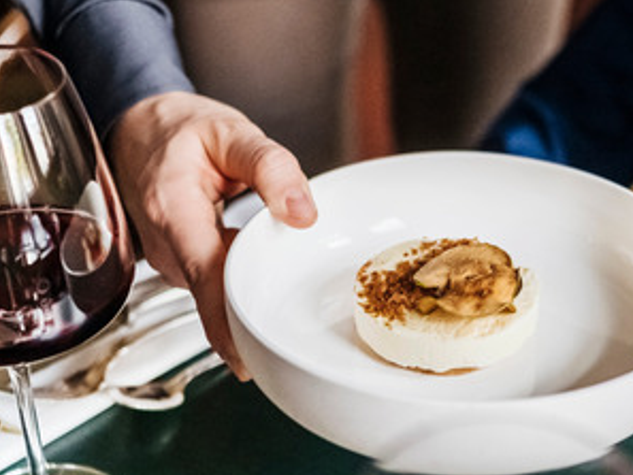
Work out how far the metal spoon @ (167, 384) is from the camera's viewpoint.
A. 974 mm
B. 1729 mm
A. 974 mm
